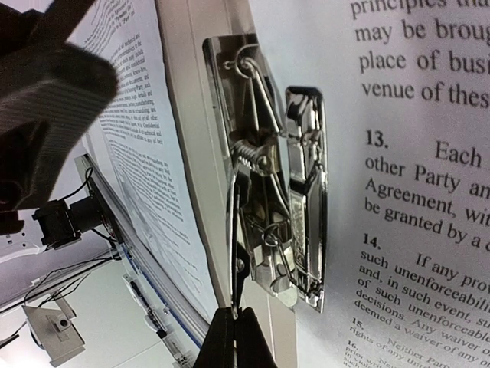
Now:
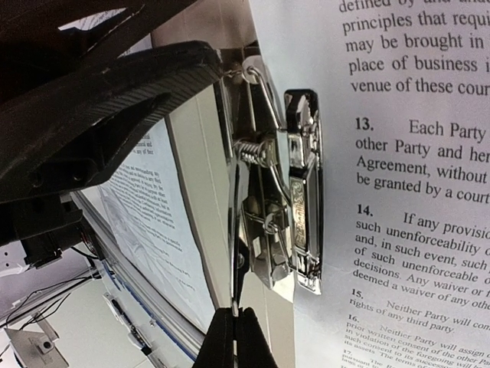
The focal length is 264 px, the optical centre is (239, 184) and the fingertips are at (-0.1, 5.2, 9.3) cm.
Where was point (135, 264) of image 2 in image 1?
[150, 250]
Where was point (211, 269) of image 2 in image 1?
[216, 266]
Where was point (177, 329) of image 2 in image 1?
[187, 318]
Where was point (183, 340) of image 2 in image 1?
[192, 329]
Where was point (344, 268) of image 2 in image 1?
[345, 295]
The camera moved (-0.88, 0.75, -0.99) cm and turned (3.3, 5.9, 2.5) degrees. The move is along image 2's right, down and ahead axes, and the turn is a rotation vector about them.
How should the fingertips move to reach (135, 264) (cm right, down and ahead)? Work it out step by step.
Same point in image 1: (150, 250)
Lens distortion: too large to triangulate
Depth: about 28.8 cm
Right of the camera: about -12.5 cm
Down from the camera: about 9.6 cm
Offset = (right, down, depth) - fingertips = (-12.5, 9.6, 28.8) - (-0.1, 5.2, 9.3) = (-12.4, 4.4, 19.5) cm
Is that point where the fingertips would close? no
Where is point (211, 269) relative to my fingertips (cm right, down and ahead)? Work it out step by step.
Same point in image 1: (216, 266)
Lens distortion: small
Corrected for the turn = (216, 266) rotated by (-3.3, -5.9, -2.5) degrees = (192, 286)
Disparity in x = 192 - 211 = -19 px
Pixels from centre = 192 - 239 = -47 px
Depth = (focal length * move right - pixels from centre * move ahead) / disparity = (264 * (-0.88) - (-47) * (-0.99)) / (-19) = (-232.32 - 46.53) / (-19) = -278.85 / (-19) = 14.7 cm
Right of the camera: about -1.6 cm
Down from the camera: about 4.9 cm
Offset = (right, down, depth) - fingertips = (-1.6, 4.9, 14.7) - (-0.1, 5.2, 9.3) = (-1.5, -0.3, 5.4) cm
Is that point where the fingertips would close? no
